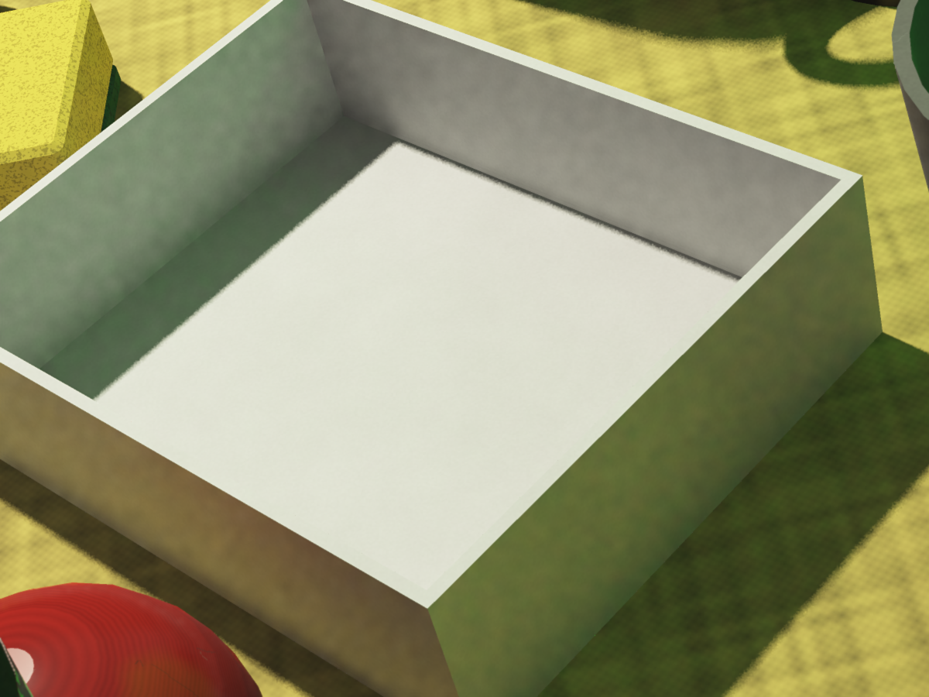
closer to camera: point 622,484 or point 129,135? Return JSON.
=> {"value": "point 622,484"}
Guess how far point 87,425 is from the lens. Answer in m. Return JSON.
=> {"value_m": 0.468}
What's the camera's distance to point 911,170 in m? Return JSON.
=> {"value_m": 0.530}
